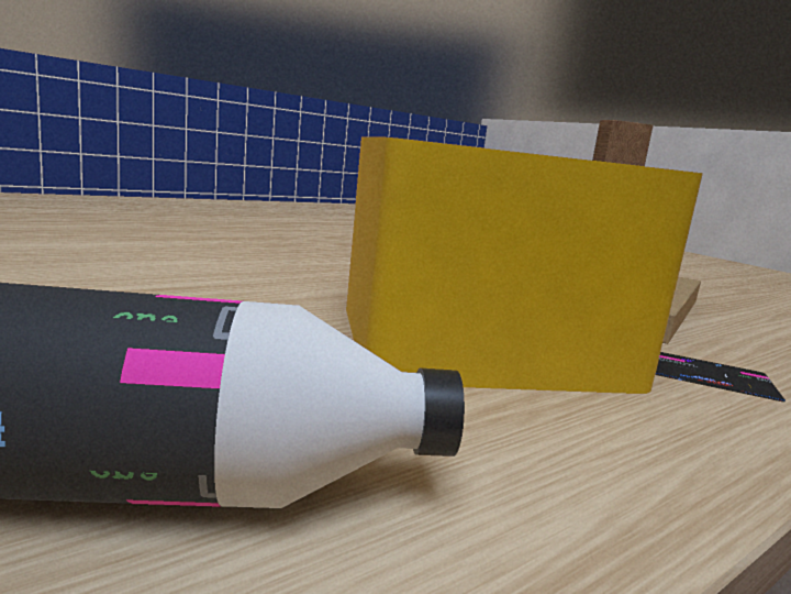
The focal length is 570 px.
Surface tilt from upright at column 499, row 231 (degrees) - 0°
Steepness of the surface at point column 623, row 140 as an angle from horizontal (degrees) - 90°
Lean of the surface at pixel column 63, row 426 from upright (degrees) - 11°
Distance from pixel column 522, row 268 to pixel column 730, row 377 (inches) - 7.1 in
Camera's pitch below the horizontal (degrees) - 15°
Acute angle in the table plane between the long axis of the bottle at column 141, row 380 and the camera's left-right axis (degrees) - 5°
